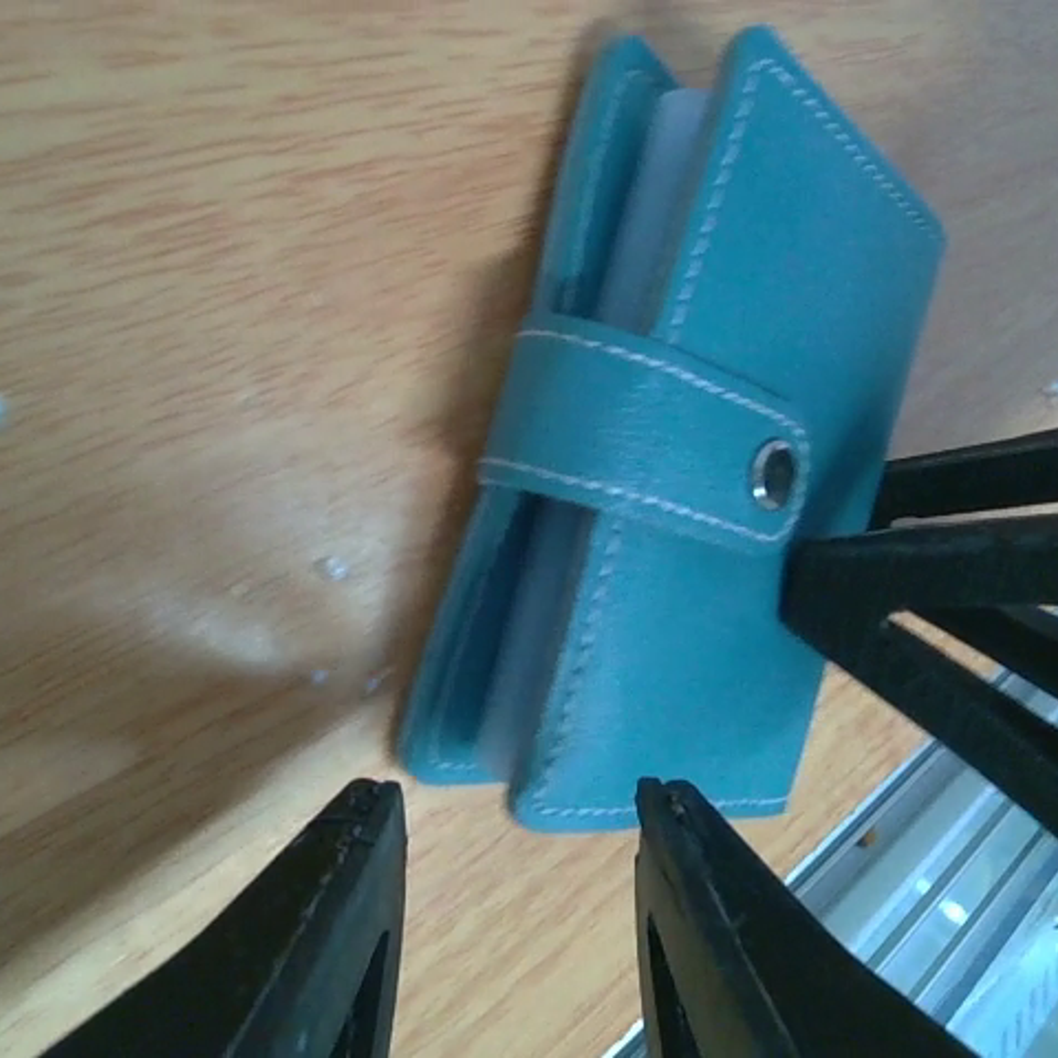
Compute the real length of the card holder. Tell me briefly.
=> About 0.104 meters.
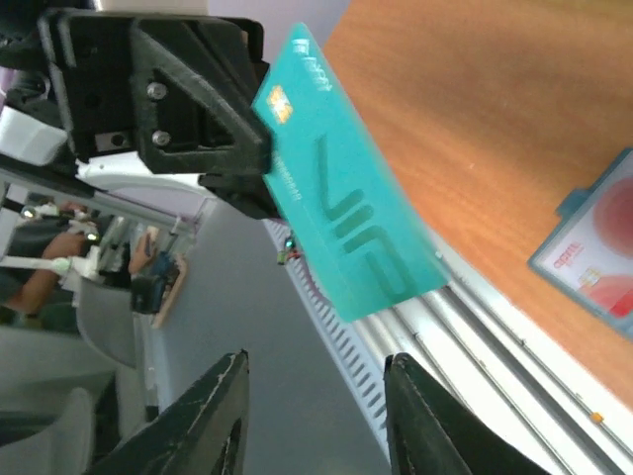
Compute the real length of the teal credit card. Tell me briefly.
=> About 0.083 meters.
